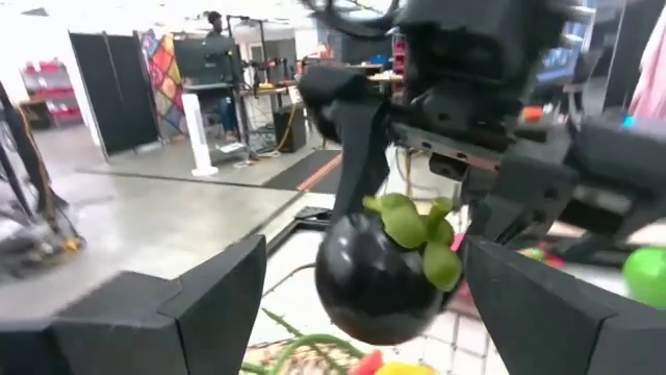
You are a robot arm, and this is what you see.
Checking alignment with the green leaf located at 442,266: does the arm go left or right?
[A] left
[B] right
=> [B]
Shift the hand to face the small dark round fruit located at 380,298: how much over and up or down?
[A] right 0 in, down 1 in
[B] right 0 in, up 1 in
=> [A]
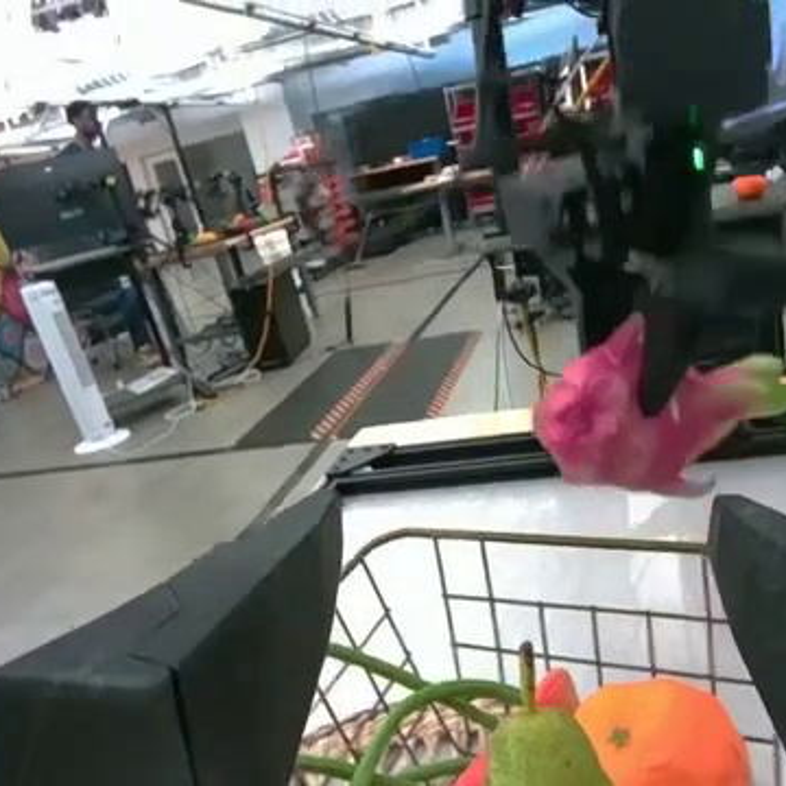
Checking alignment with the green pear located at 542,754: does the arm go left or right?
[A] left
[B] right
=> [B]
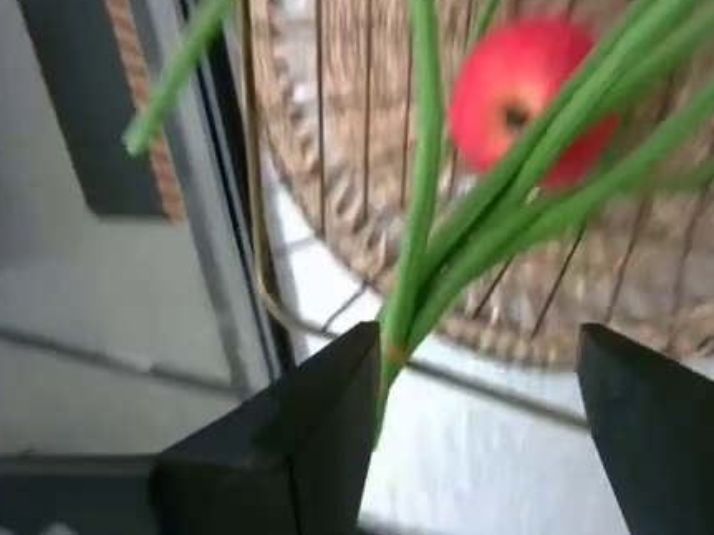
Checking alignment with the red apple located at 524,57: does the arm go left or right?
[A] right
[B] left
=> [A]
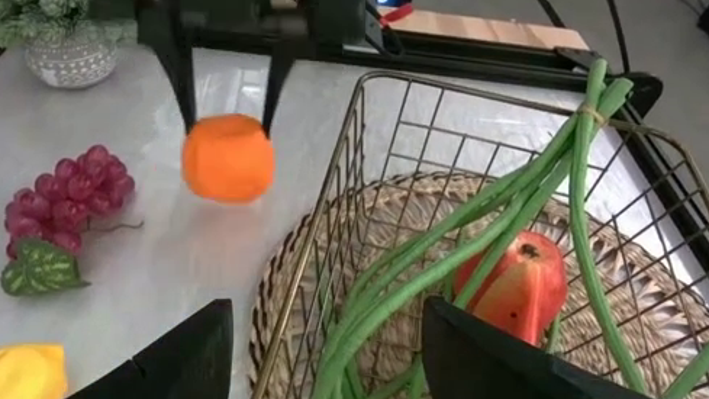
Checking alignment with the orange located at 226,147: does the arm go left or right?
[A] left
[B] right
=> [A]
